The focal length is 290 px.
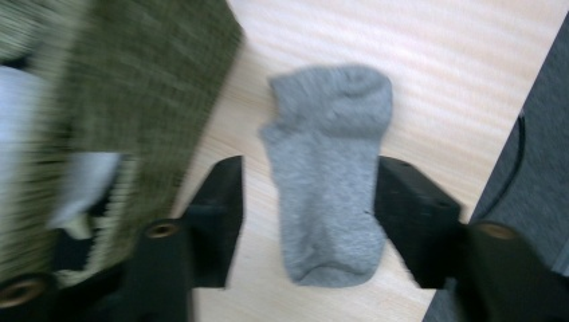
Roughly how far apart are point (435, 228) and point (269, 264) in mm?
149

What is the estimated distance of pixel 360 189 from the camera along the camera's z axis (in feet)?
0.62

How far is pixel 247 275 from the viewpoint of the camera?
0.661ft

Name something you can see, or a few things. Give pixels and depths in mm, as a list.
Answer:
- grey sock (329, 175): 192 mm
- green woven basket (134, 81): 111 mm

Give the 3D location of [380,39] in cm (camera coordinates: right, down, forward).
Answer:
(6.2, -7.8, 18.6)

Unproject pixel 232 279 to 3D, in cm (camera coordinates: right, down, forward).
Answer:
(-3.6, 8.3, 20.3)

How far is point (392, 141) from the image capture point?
0.615 ft

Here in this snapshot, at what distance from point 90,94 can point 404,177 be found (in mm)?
101

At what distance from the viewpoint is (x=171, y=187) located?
18.2cm

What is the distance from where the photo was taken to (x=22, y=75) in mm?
159

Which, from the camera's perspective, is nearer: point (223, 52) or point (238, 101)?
point (223, 52)

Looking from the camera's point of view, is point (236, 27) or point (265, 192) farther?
point (265, 192)

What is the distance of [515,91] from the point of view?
17.9 cm

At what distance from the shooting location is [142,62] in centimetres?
11.1

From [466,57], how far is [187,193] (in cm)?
20.2

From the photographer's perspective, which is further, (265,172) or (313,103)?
(265,172)

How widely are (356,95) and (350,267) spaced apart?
11.1 cm

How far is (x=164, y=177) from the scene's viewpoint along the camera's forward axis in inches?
6.56
